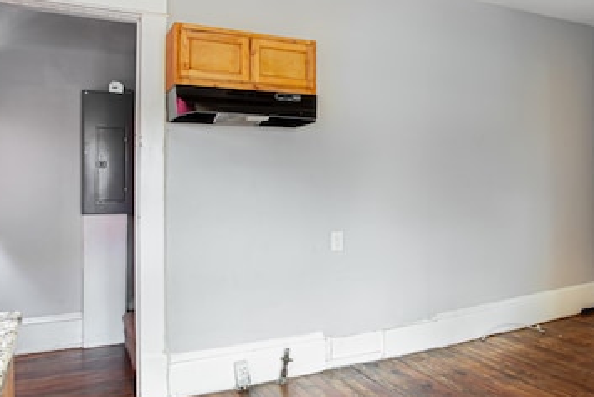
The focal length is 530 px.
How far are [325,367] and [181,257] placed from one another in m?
1.16

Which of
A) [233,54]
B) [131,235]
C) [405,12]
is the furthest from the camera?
[131,235]

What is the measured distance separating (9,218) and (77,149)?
0.66 metres

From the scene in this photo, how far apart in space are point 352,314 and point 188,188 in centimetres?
135

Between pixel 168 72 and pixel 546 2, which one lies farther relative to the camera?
pixel 546 2

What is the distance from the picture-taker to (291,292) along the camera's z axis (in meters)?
3.39

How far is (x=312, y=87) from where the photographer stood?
3027 mm

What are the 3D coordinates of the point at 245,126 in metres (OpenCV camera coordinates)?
(-0.29, -0.43, 3.22)

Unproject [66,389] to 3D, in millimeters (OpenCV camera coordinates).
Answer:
(-1330, 1122, 3422)

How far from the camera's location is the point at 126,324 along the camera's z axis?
13.4ft

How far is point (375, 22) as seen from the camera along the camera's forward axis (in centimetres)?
357

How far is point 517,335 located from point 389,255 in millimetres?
1295

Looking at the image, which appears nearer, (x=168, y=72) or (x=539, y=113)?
(x=168, y=72)

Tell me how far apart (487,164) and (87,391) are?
122 inches

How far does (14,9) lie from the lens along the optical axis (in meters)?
4.09

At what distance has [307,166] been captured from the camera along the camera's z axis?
3394 millimetres

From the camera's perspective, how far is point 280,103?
292cm

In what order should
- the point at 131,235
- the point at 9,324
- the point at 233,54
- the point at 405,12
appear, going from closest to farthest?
the point at 9,324 < the point at 233,54 < the point at 405,12 < the point at 131,235

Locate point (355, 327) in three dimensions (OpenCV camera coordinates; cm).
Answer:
(41, 86, 357)

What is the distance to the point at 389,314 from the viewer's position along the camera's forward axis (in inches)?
144

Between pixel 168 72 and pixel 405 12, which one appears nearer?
pixel 168 72

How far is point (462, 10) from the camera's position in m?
3.87

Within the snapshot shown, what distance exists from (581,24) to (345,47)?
8.07 feet
